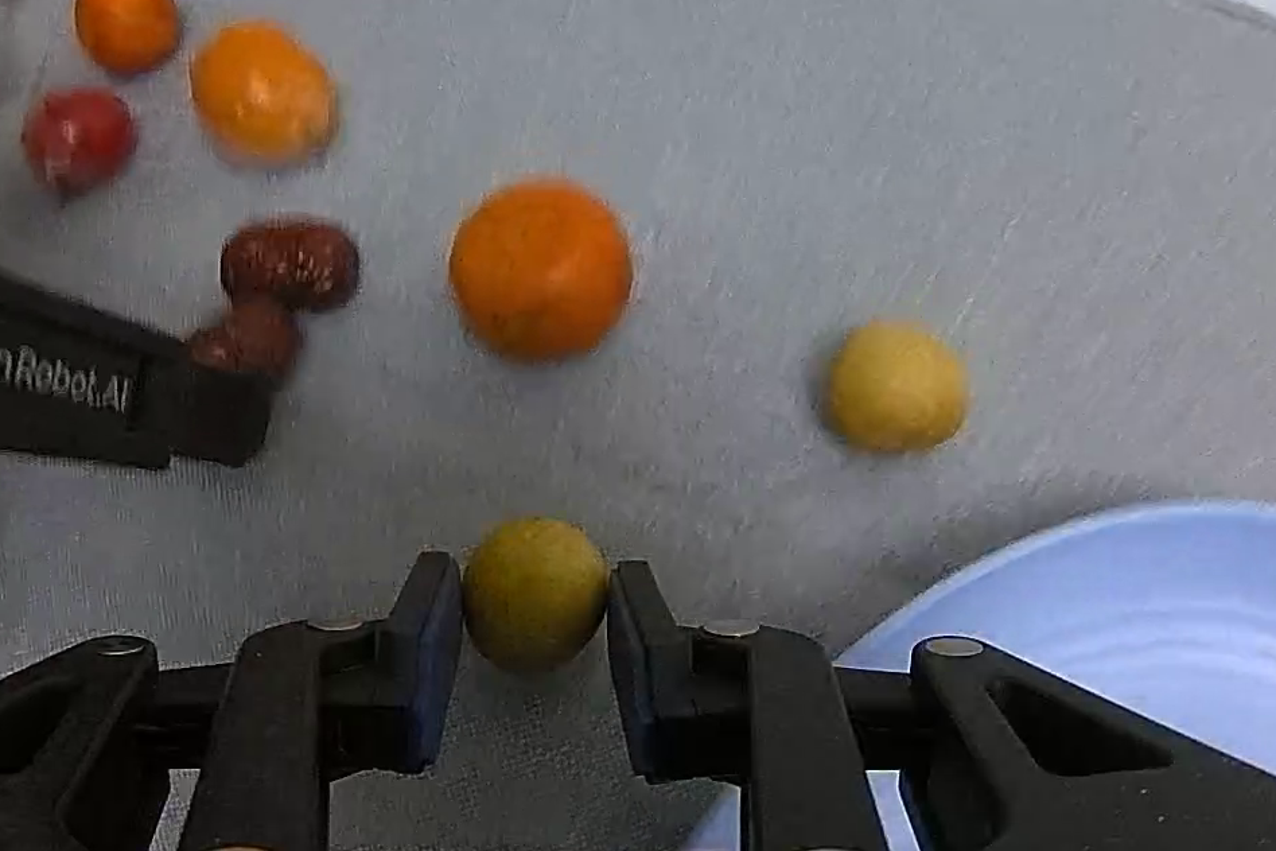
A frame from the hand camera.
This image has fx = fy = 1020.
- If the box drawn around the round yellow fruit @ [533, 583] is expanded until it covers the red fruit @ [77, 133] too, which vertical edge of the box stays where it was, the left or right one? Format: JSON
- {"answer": "right"}
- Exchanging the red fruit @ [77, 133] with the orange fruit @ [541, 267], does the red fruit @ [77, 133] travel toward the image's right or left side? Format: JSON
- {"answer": "right"}
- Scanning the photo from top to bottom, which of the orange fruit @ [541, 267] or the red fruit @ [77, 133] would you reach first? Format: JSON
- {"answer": "the red fruit"}
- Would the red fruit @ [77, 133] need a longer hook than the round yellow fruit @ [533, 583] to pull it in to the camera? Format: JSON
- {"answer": "yes"}
